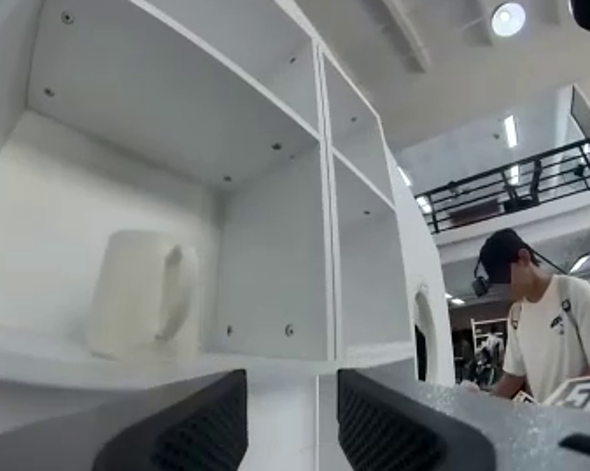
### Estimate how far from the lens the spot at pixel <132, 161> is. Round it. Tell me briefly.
The camera is 39 cm from the spot at pixel <132, 161>.

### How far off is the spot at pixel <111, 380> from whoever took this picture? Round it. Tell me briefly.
Its depth is about 13 cm.

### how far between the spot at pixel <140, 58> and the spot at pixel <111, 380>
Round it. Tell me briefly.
I get 32 cm.

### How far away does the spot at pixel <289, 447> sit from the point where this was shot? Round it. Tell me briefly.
Somewhere near 47 cm.

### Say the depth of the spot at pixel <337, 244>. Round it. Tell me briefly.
Estimated at 34 cm.

